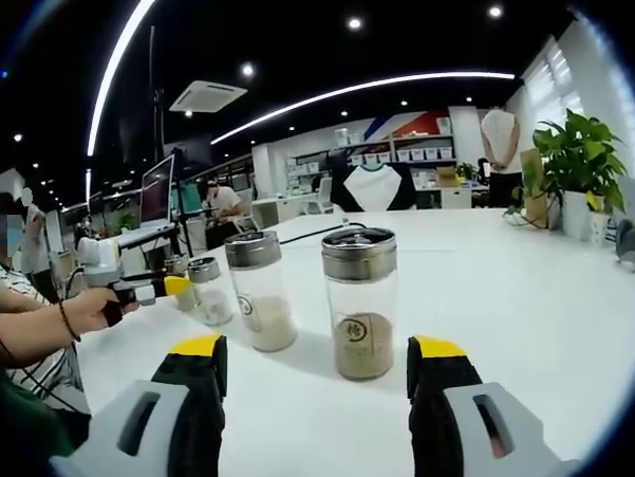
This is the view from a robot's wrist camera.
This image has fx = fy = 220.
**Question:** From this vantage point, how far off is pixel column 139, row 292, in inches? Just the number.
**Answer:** 9.4

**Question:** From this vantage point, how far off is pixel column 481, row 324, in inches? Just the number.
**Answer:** 7.4

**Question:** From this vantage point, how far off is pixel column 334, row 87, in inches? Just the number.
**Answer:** 136.4

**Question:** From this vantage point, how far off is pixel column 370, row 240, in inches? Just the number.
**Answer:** 5.7

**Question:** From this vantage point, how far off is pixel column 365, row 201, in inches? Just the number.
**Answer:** 46.1

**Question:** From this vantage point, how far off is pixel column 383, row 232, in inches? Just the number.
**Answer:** 6.3

